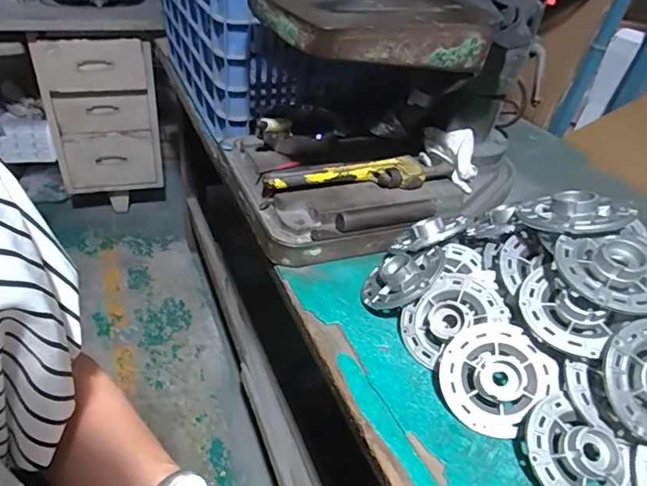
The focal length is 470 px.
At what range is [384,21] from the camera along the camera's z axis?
1.858 ft

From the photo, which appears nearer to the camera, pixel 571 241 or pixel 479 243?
pixel 571 241

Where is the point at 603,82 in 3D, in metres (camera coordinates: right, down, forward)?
(0.546, -0.312, 1.028)

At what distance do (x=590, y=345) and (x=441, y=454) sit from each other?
17.6cm

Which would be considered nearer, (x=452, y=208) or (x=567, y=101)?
(x=452, y=208)

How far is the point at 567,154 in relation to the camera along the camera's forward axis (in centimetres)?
103.0

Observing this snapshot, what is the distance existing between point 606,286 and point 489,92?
15.61 inches

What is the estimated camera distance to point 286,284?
2.045 ft

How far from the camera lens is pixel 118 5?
4.813ft

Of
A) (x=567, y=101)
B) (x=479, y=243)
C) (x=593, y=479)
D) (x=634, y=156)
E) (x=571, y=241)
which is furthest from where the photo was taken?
(x=567, y=101)

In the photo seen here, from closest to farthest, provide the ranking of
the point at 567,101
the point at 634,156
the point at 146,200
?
the point at 634,156, the point at 567,101, the point at 146,200

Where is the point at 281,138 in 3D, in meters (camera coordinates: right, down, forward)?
(-0.068, -0.160, 0.744)

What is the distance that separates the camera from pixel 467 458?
1.482ft

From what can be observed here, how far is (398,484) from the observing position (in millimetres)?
424

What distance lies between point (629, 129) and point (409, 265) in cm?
63.2

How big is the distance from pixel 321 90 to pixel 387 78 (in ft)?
0.391

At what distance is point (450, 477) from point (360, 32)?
0.458 meters

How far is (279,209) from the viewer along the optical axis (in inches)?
26.17

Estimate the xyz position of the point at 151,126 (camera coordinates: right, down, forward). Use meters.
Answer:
(-0.607, -0.403, 1.631)

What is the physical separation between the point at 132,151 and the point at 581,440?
159.1 cm

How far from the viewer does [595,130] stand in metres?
1.004

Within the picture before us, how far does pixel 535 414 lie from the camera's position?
1.499 ft

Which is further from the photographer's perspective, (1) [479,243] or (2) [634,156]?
(2) [634,156]
